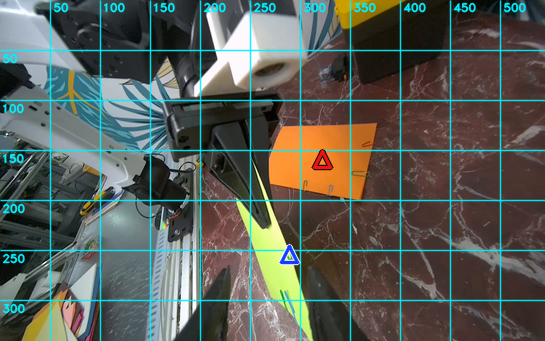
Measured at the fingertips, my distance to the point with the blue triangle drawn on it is 1.8 inches.
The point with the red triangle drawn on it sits 12.2 inches from the gripper's fingertips.
